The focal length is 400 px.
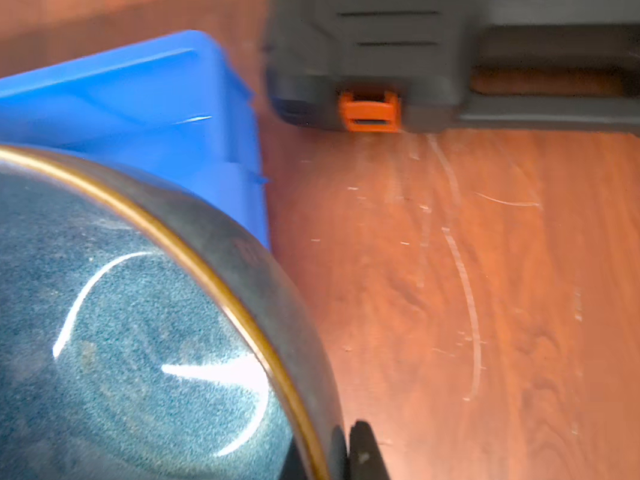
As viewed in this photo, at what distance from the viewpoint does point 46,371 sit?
13.6cm

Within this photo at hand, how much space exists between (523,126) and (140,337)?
9.45 inches

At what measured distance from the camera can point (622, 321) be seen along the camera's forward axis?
0.895 ft

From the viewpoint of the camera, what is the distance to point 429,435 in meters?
0.300

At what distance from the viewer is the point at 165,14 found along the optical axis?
35.3cm

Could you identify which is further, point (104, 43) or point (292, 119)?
point (104, 43)

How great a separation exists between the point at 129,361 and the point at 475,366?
238 millimetres

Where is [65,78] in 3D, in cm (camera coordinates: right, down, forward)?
(-16.0, -9.6, 25.4)

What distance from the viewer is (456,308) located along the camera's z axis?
29.6cm

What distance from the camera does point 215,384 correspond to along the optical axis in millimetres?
139

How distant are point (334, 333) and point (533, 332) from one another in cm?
14.4

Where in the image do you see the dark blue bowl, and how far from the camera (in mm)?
(28, 363), 133 mm

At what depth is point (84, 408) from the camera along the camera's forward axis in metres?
0.142

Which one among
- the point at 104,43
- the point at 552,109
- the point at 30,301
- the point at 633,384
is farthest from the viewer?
the point at 104,43

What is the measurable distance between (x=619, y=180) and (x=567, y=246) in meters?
0.055

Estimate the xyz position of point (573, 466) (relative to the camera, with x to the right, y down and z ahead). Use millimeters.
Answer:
(174, 144, 279)

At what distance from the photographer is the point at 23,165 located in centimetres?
6.9

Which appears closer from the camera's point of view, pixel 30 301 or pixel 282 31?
pixel 30 301
